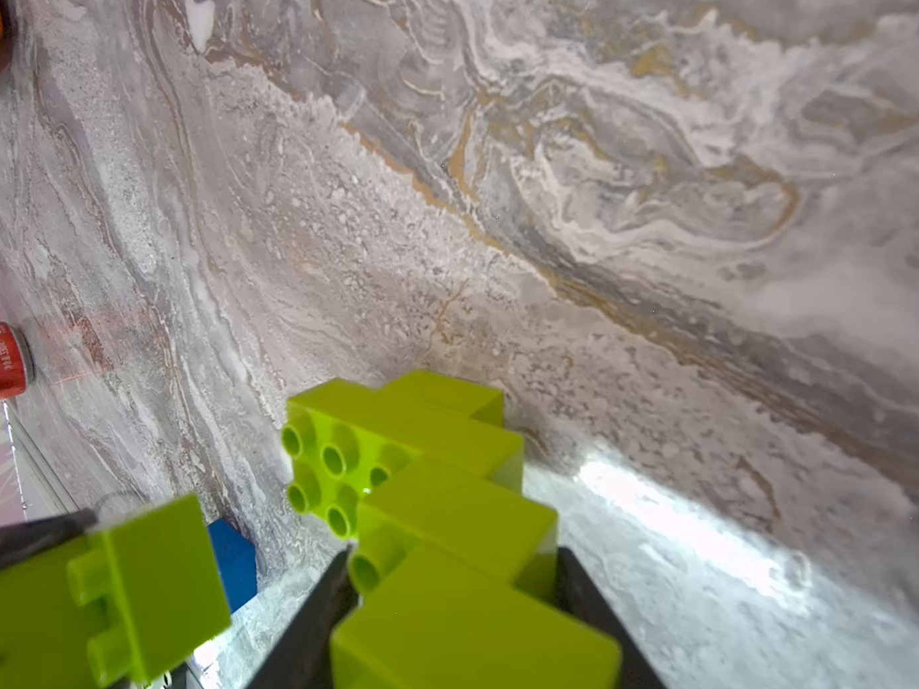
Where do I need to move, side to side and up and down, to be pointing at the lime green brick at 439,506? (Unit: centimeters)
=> left by 0.2 cm, up by 2.3 cm
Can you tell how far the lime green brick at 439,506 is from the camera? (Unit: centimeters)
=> 8.2 cm
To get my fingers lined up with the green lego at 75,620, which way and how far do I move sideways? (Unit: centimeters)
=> left by 8.2 cm
